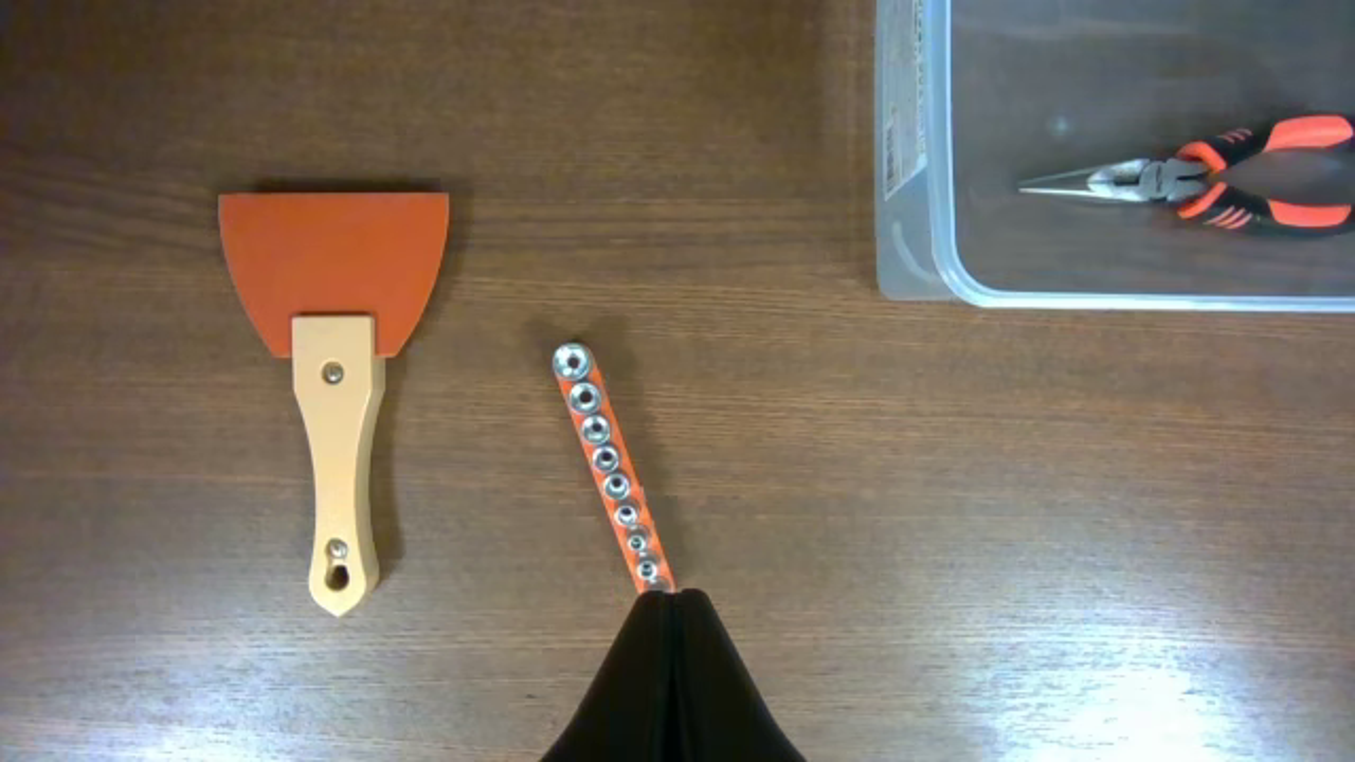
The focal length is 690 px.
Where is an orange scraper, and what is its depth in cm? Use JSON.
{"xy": [331, 252], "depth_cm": 29.4}
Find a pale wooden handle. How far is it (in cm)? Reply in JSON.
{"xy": [335, 363], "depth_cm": 29.2}
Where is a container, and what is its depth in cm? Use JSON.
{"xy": [1032, 87], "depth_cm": 31.5}
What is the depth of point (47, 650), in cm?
30.6
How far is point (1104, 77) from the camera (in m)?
0.316
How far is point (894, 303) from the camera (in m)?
0.315
